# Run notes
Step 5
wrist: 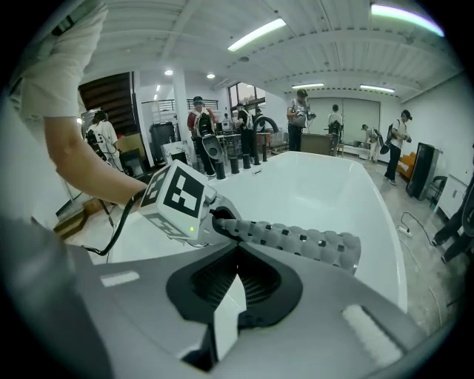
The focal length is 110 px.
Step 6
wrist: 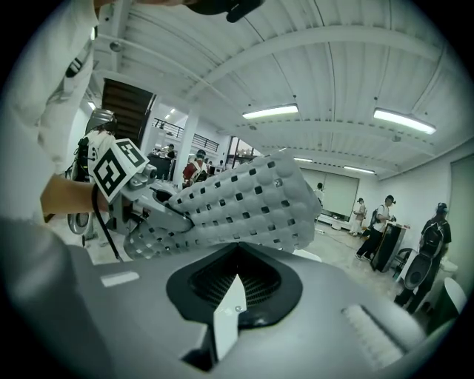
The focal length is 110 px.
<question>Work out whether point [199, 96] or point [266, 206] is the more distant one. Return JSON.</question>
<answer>{"result": "point [199, 96]"}</answer>
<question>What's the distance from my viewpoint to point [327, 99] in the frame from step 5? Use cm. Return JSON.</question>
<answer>{"result_cm": 332.1}</answer>
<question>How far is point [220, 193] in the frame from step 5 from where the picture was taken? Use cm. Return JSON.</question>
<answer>{"result_cm": 51.4}</answer>
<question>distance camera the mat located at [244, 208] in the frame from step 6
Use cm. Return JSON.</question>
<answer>{"result_cm": 16.3}</answer>
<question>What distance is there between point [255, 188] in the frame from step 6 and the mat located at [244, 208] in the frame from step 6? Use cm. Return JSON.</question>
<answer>{"result_cm": 3.4}</answer>
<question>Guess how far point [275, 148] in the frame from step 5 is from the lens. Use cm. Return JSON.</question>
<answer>{"result_cm": 441.2}</answer>
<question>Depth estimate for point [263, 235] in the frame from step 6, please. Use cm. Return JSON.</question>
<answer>{"result_cm": 16.3}</answer>
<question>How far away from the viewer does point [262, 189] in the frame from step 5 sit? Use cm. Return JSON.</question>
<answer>{"result_cm": 74.2}</answer>
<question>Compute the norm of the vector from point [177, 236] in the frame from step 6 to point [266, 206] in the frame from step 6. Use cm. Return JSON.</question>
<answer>{"result_cm": 17.9}</answer>
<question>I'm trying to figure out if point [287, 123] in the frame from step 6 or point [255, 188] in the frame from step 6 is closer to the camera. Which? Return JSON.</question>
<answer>{"result": "point [255, 188] in the frame from step 6"}</answer>
